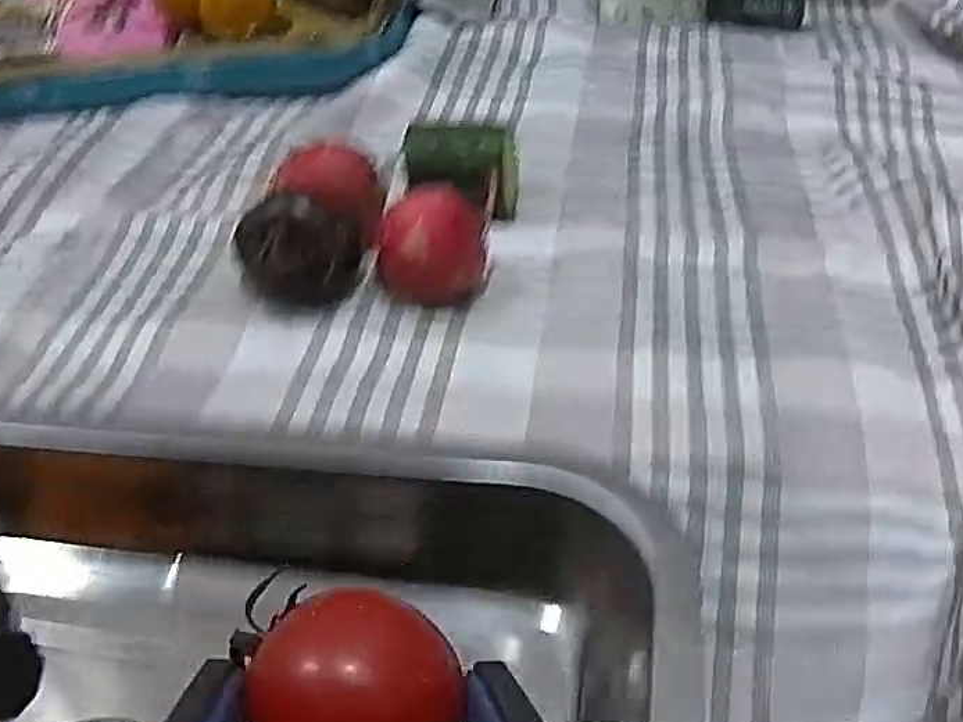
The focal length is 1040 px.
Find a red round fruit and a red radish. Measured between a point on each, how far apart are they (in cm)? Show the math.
Red round fruit: at (353, 689), depth ≈ 13.3 cm
Red radish: at (430, 245), depth ≈ 32.4 cm
Offset in the image plane ≈ 9.6 cm
Depth offset = 32.4 − 13.3 = 19.1 cm
Distance = √(offset in the image plane² + depth offset²) = √(9.6² + 19.1²) = 21.4 cm
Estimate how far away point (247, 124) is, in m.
0.47
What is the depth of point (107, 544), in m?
0.30
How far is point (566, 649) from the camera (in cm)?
25.3
